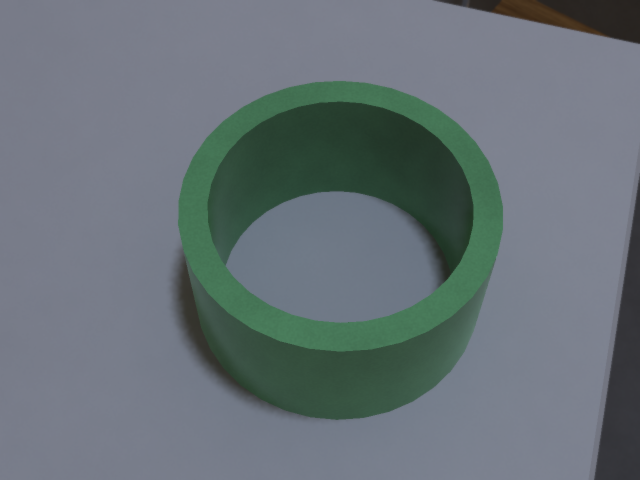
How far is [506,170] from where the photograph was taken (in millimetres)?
337

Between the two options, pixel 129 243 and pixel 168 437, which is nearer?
pixel 168 437

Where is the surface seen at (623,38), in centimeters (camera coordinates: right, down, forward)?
(51.1, -33.9, 159.7)

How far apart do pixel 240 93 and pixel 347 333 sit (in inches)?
5.43

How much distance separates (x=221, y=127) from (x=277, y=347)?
0.240 feet

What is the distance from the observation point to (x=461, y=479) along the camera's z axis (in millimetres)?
278

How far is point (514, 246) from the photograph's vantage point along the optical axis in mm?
320

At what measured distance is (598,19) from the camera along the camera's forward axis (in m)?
1.621

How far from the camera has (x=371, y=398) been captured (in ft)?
0.905

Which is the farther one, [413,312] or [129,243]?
[129,243]

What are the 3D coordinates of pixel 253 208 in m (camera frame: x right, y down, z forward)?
(-0.022, -0.011, 0.319)

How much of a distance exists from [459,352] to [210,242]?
0.278 feet

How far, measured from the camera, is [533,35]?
37.2 cm

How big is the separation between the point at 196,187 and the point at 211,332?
1.72 inches

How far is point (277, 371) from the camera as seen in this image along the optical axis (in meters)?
0.266

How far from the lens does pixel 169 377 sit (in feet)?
0.967

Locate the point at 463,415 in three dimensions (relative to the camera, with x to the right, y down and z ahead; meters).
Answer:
(0.044, 0.053, 0.288)

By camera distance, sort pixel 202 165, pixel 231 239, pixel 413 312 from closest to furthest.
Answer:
pixel 413 312 → pixel 202 165 → pixel 231 239

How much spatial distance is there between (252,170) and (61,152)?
0.082 meters

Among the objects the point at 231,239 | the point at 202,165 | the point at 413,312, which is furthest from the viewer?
the point at 231,239

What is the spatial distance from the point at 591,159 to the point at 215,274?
0.506ft

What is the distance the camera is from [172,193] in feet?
1.088

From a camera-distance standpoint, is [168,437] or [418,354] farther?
[168,437]
